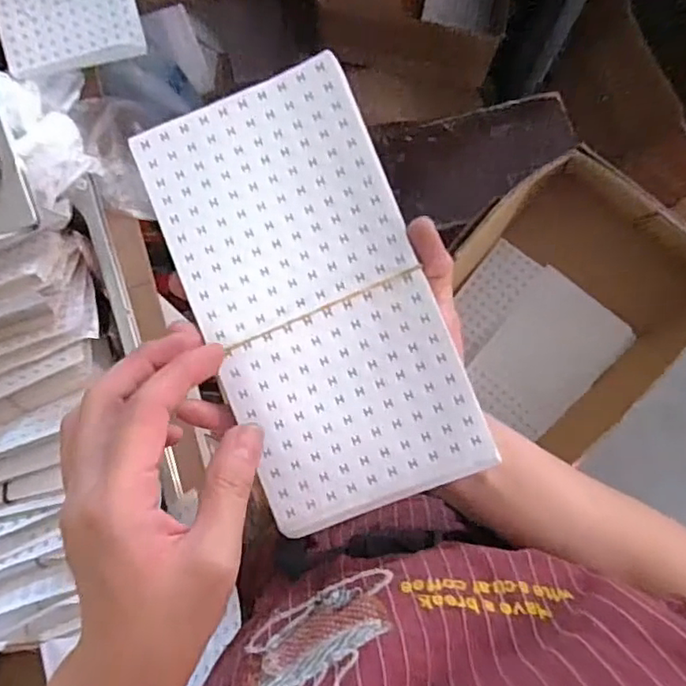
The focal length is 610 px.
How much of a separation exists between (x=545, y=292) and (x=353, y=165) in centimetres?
46.2

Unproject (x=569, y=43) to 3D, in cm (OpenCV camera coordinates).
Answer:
(35.4, -46.9, 97.7)

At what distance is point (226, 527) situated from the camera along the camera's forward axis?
257 mm

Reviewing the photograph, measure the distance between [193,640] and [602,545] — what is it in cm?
24.0

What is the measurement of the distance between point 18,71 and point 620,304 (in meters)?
0.670

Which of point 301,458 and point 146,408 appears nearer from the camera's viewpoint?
point 146,408

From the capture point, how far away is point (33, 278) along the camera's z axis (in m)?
0.479

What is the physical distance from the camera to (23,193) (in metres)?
0.460

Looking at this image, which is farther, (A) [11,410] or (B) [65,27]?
(B) [65,27]

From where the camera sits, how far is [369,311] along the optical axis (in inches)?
13.31

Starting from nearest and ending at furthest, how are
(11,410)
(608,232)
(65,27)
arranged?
(11,410) → (65,27) → (608,232)

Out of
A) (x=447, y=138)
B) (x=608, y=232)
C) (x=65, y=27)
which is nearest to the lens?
(x=65, y=27)

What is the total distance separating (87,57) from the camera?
56.6 cm

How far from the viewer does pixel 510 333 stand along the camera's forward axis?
755 millimetres

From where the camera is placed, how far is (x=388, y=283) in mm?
336

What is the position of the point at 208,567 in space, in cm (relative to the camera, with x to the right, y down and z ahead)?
(-5.5, 9.2, 24.8)

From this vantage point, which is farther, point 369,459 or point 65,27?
point 65,27

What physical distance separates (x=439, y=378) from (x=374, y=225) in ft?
0.299

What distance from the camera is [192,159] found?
346mm

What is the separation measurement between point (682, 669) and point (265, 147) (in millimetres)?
307

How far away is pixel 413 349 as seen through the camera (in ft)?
1.091

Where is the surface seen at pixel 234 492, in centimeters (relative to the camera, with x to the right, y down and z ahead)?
(-4.8, 6.6, 26.8)

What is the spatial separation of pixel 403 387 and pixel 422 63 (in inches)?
41.18
